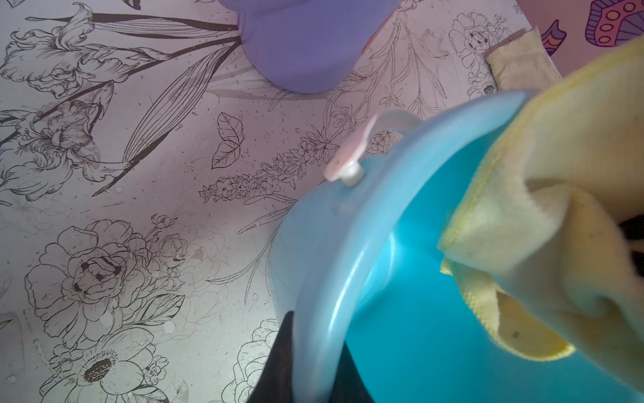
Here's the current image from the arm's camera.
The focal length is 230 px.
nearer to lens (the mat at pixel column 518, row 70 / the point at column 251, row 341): the point at column 251, row 341
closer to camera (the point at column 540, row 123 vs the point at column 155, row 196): the point at column 540, row 123
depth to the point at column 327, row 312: 6.0 centimeters
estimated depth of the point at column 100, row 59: 25.2 centimeters
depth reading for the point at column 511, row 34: 40.3 centimeters
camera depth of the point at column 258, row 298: 25.2 centimeters
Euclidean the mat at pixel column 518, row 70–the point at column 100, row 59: 60.6 centimeters
